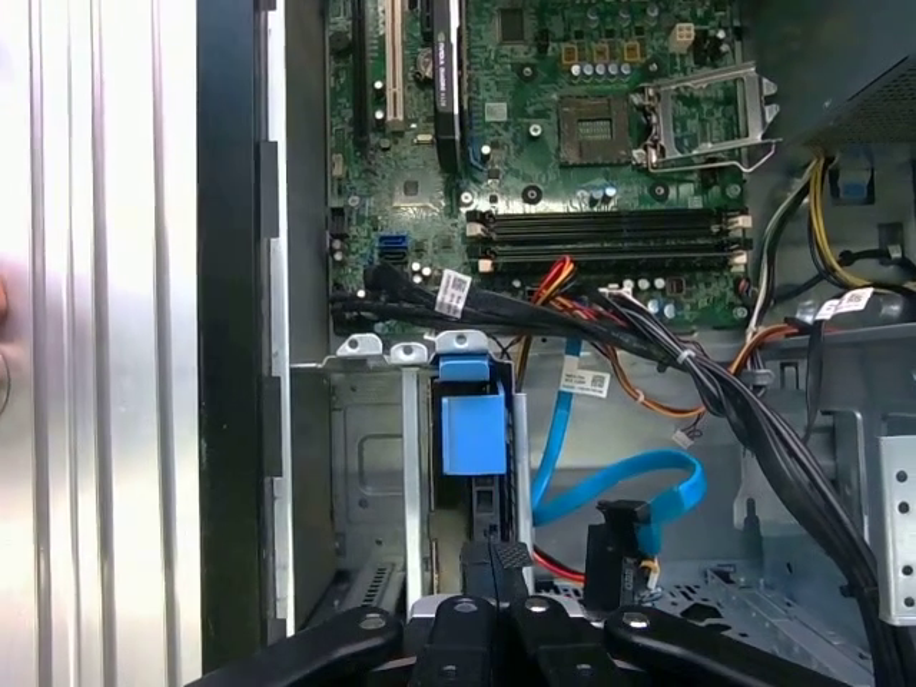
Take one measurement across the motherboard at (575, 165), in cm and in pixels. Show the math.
Physical size ≈ 23.8 cm
Opposite edges: (329, 165), (744, 165)
Apparent size = 744 - 329 = 415 px
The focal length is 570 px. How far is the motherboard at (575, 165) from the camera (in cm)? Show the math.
Depth = focal length · physical size / apparent size = 570 · 23.8 / 415 = 32.7 cm
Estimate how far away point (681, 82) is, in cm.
32.5
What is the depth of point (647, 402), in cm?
32.4
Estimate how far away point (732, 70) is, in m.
0.317
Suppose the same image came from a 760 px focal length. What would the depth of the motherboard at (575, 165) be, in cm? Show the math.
Depth = focal length · physical size / apparent size = 760 · 23.8 / 415 = 43.6 cm
